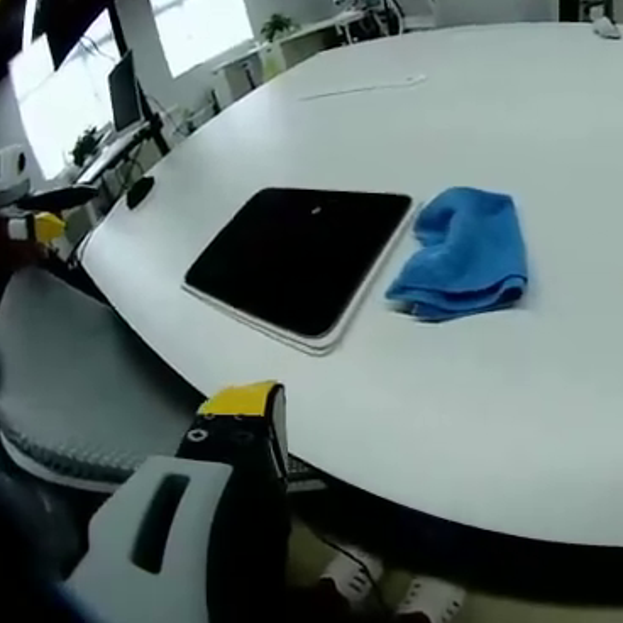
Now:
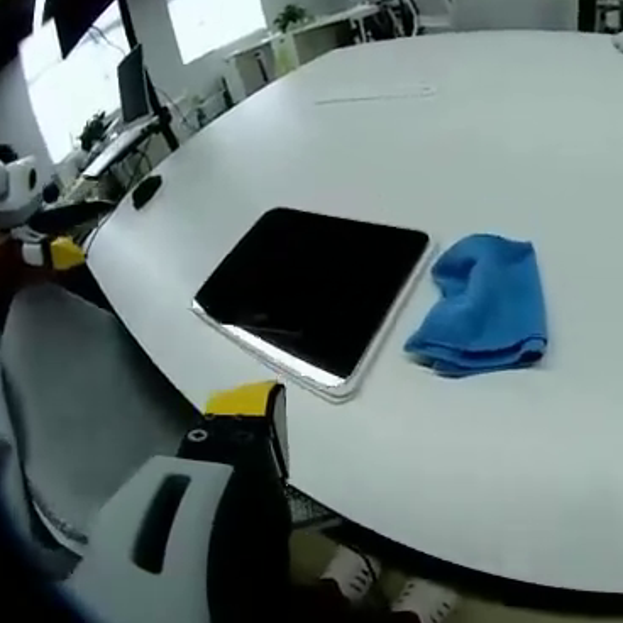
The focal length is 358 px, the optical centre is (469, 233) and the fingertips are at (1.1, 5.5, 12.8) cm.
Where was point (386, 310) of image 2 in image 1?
[368, 267]
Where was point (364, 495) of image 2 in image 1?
[345, 447]
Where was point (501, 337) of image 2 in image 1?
[481, 279]
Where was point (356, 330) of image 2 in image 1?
[338, 288]
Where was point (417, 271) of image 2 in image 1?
[399, 230]
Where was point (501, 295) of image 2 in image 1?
[480, 242]
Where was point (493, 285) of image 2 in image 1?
[472, 233]
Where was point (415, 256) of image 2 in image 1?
[398, 217]
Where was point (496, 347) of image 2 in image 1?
[477, 288]
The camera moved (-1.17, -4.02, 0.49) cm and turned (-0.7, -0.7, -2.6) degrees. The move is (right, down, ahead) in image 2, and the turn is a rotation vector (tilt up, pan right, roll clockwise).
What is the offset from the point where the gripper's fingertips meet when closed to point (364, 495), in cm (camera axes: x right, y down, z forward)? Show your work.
In image 1: (345, 447)
Lens distortion: too large to triangulate
Depth ≈ 16.6 cm
Right of the camera ≈ -6.3 cm
Down from the camera ≈ 15.8 cm
From the fingertips = (right, down, depth) - fingertips = (-6.3, 15.8, 16.6) - (1.1, 5.5, 12.8) = (-7.4, 10.3, 3.8) cm
Would the fingertips close on that exact spot? no
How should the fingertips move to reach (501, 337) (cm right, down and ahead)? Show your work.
In image 1: (481, 279)
Lens distortion: small
Corrected for the turn = (481, 279) rotated by (0.7, 0.7, 2.6) degrees = (483, 275)
Parallax in y = 275 - 337 = -62 px
Pixels from centre = 275 - 233 = 42 px
Depth = (focal length × move down - pixels from centre × move ahead) / parallax = (358 × (-4.02) - 42 × 0.49) / (-62) = (-1439.16 - 20.58) / (-62) = -1459.74 / (-62) = 23.5 cm
Right of the camera ≈ 2.2 cm
Down from the camera ≈ 7.1 cm
From the fingertips = (right, down, depth) - fingertips = (2.2, 7.1, 23.5) - (1.1, 5.5, 12.8) = (1.1, 1.6, 10.7) cm
Would the fingertips close on that exact spot? no
